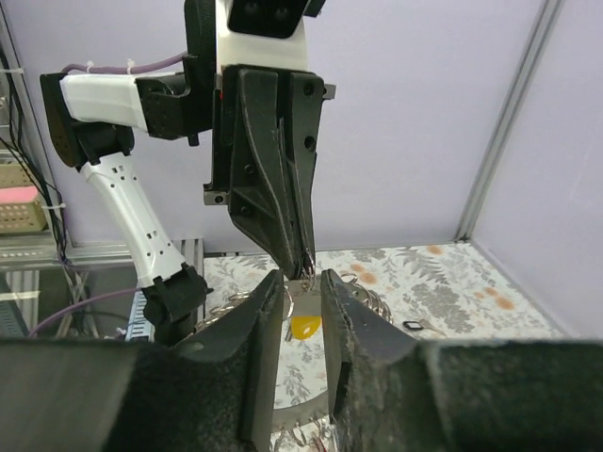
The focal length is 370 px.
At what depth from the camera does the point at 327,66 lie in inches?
29.11

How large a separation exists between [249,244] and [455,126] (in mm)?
575

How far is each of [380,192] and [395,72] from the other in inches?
11.35

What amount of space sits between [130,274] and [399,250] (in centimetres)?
63.9

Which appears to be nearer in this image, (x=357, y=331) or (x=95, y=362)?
(x=95, y=362)

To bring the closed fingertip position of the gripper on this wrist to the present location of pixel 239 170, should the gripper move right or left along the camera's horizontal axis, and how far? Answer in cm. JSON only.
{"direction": "left", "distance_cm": 4.2}

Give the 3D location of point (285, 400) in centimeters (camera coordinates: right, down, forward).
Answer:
(-3.0, 26.2, 56.5)

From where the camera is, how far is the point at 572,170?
74.2 centimetres

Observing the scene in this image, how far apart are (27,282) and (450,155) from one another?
38.69 inches

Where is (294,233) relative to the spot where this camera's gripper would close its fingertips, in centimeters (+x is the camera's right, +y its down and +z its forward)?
(-0.5, -1.7, 6.1)

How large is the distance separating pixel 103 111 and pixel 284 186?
12.71 inches

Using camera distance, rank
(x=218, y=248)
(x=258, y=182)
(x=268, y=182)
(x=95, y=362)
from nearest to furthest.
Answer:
(x=95, y=362)
(x=268, y=182)
(x=258, y=182)
(x=218, y=248)

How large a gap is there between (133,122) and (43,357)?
41.0 cm

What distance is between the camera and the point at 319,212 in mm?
929

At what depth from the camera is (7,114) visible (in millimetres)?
636

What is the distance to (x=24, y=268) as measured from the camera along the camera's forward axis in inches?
29.71

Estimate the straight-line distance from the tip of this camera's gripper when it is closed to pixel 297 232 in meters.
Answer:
0.066

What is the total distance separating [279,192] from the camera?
0.213m

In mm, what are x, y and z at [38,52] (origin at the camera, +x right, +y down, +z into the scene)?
(-450, -301, 615)

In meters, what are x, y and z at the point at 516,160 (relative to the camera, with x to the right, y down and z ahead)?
(0.508, -0.167, 0.877)

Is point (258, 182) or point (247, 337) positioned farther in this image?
point (258, 182)

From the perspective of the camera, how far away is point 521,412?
0.030 meters

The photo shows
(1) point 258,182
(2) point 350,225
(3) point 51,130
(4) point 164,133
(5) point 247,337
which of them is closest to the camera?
(5) point 247,337

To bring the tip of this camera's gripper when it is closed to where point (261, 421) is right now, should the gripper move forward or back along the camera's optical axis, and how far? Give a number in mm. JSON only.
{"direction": "back", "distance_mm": 79}

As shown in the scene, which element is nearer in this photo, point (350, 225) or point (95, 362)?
point (95, 362)

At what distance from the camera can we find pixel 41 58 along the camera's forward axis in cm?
62.2

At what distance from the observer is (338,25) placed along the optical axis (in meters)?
0.702
